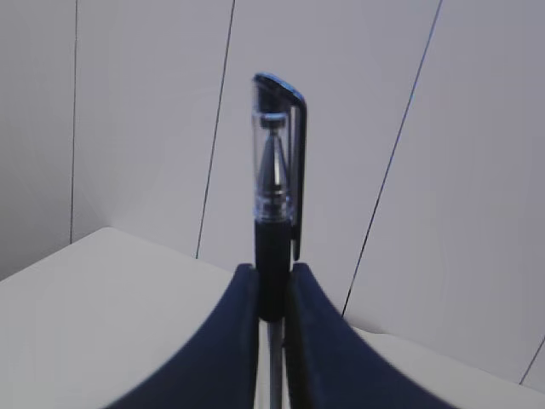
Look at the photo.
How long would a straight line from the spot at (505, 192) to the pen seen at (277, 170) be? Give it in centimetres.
roughly 79.8 centimeters
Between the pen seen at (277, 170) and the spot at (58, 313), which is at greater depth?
the spot at (58, 313)
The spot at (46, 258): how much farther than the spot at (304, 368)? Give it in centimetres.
roughly 93.5 centimeters
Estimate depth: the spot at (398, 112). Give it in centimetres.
roughly 79.4 centimeters
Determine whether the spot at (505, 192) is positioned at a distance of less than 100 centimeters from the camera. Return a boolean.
true
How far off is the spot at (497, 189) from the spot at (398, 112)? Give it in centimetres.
roughly 23.2 centimeters
